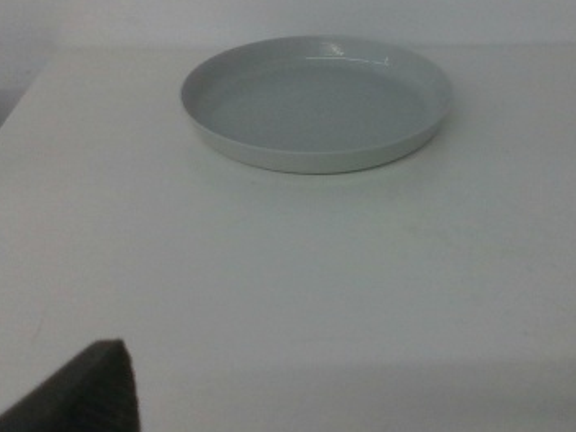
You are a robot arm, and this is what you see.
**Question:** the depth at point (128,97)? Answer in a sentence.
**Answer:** It's roughly 54.7 cm from the lens.

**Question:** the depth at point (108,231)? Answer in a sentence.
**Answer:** It's roughly 40.4 cm from the lens.

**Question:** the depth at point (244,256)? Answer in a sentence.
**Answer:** It's roughly 38.0 cm from the lens.

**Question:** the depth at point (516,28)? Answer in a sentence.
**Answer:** It's roughly 59.9 cm from the lens.

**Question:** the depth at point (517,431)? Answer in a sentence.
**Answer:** It's roughly 28.0 cm from the lens.

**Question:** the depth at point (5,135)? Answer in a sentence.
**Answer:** It's roughly 50.3 cm from the lens.

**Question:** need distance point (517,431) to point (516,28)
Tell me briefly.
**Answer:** Approximately 41.0 cm.

